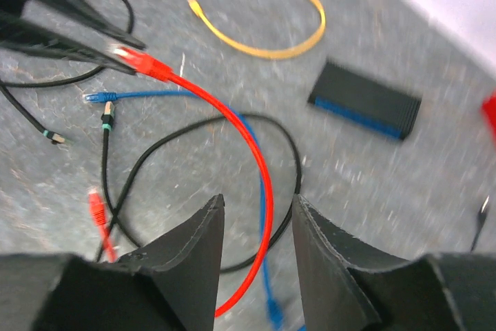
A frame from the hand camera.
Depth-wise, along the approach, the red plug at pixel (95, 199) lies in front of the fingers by 11.5cm.
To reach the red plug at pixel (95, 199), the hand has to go left.
